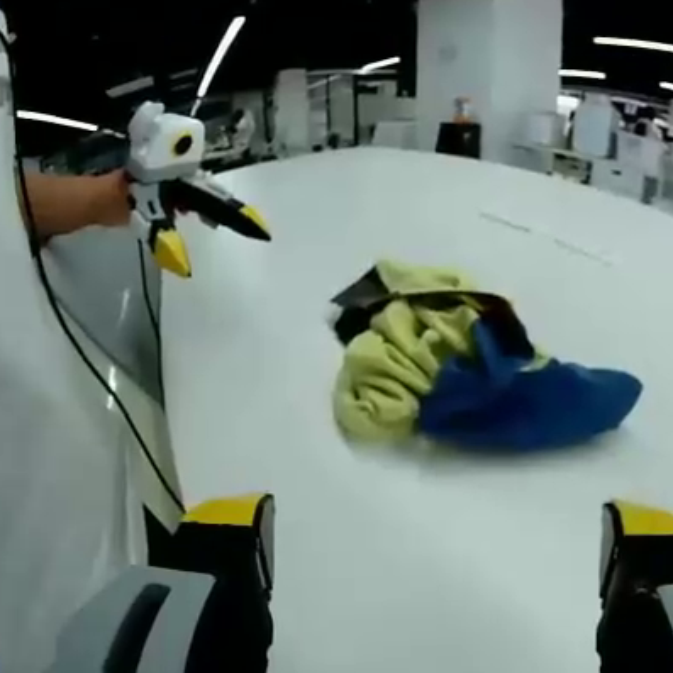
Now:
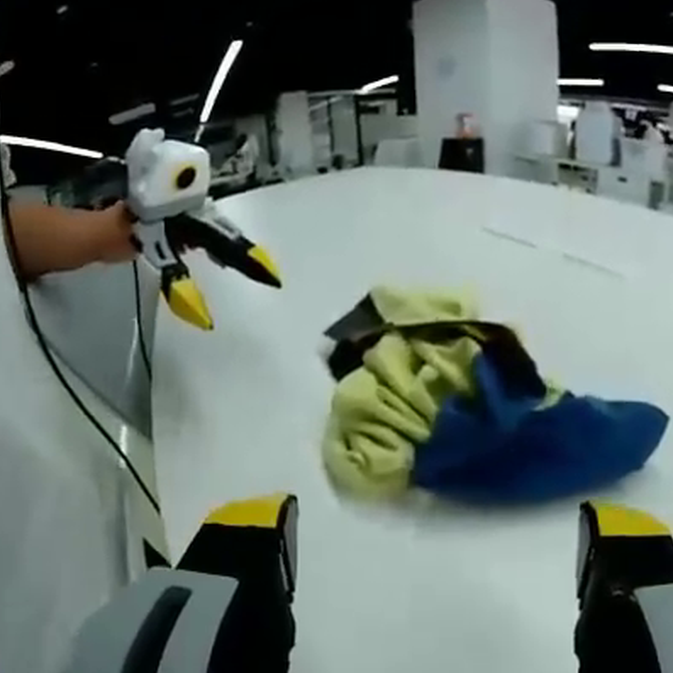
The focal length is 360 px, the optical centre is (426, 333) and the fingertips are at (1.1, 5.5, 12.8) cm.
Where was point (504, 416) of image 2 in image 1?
[499, 374]
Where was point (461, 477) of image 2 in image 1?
[461, 425]
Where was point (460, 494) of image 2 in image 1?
[458, 440]
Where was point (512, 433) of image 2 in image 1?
[506, 389]
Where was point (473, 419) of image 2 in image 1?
[473, 376]
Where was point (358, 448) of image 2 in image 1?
[368, 398]
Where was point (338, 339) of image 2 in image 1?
[344, 306]
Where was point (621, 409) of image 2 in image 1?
[600, 376]
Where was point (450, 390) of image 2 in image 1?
[451, 351]
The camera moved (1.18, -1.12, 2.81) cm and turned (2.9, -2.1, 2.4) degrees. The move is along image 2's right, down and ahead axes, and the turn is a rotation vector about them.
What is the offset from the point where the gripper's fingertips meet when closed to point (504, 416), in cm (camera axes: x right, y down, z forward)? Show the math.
Match in image 1: (499, 374)
Lens distortion: too large to triangulate
Estimated depth ≈ 18.2 cm
Right of the camera ≈ 4.1 cm
Down from the camera ≈ 4.3 cm
From the fingertips = (right, down, depth) − fingertips = (4.1, 4.3, 18.2) − (1.1, 5.5, 12.8) = (3.0, -1.2, 5.4) cm
Is that point where the fingertips would close? no
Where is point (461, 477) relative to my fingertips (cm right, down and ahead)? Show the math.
Match in image 1: (461, 425)
Lens distortion: too large to triangulate
Estimated depth ≈ 17.2 cm
Right of the camera ≈ 1.8 cm
Down from the camera ≈ 7.3 cm
From the fingertips = (right, down, depth) − fingertips = (1.8, 7.3, 17.2) − (1.1, 5.5, 12.8) = (0.7, 1.8, 4.4) cm
Is that point where the fingertips would close? no
